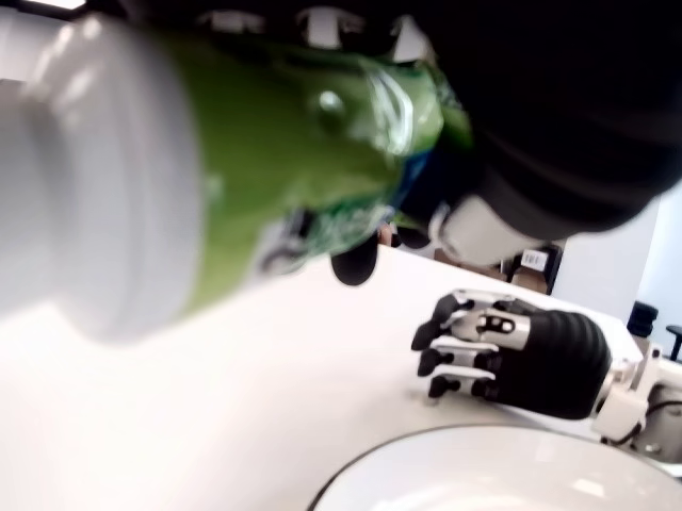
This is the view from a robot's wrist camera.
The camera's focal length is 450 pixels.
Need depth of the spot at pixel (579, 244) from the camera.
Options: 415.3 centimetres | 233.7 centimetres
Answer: 415.3 centimetres
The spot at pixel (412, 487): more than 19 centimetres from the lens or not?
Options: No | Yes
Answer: No
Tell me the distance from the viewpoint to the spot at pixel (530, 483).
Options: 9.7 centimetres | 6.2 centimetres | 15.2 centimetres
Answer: 15.2 centimetres
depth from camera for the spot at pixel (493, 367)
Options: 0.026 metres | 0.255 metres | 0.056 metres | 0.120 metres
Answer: 0.255 metres
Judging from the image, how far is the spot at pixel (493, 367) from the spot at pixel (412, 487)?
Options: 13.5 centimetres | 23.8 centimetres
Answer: 13.5 centimetres
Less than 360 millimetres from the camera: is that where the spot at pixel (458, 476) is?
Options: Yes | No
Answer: Yes
